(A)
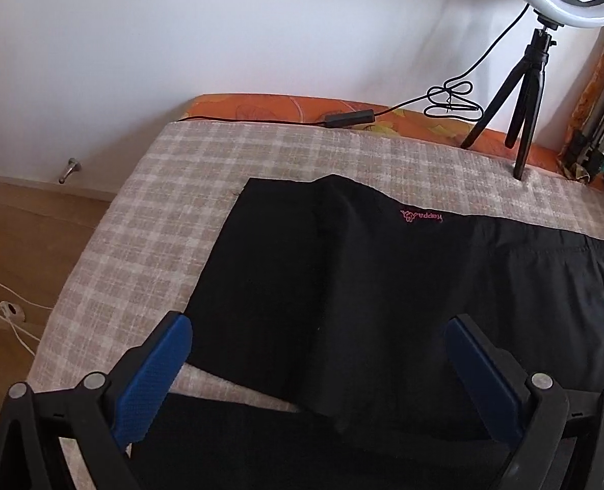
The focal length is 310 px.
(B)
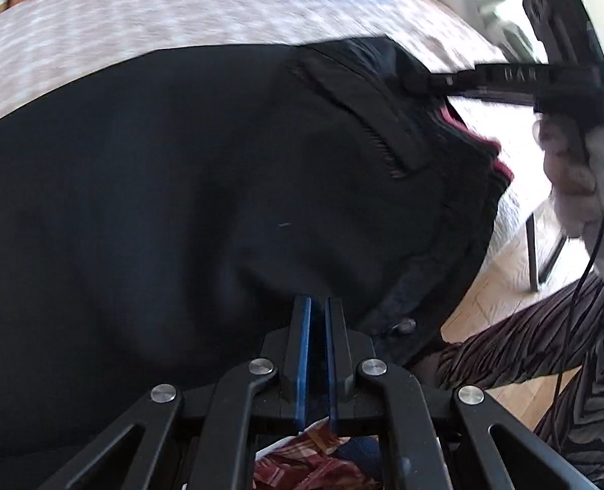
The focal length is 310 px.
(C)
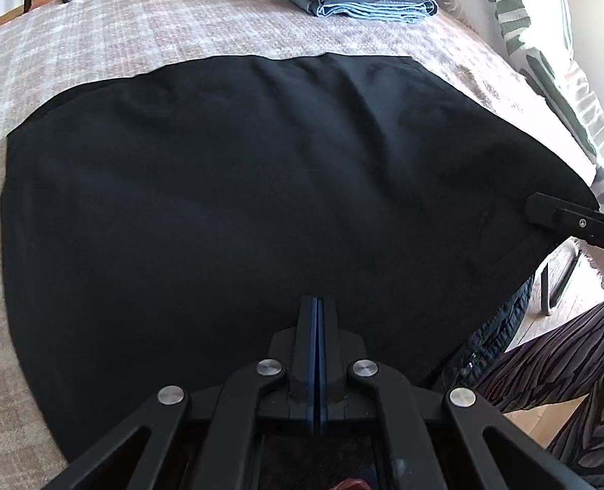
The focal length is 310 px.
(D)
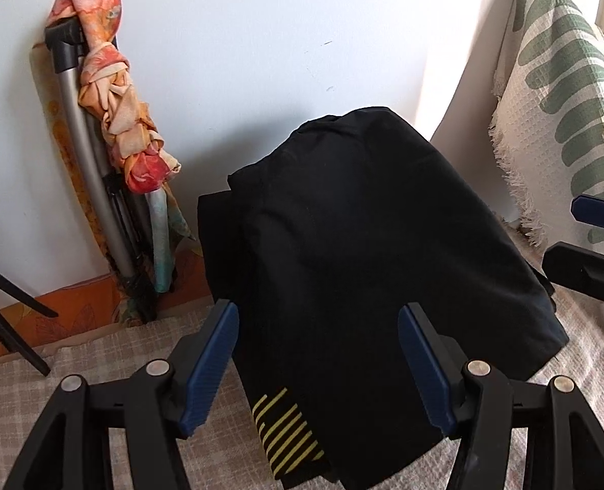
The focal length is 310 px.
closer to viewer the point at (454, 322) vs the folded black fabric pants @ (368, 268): the point at (454, 322)
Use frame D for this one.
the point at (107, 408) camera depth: 62 mm
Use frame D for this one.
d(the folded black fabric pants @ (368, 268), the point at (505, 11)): 478 mm
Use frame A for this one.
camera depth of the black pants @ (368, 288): 252 mm
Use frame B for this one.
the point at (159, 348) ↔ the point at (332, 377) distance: 77 mm
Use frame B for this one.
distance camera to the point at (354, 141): 166 mm
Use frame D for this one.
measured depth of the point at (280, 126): 330 mm
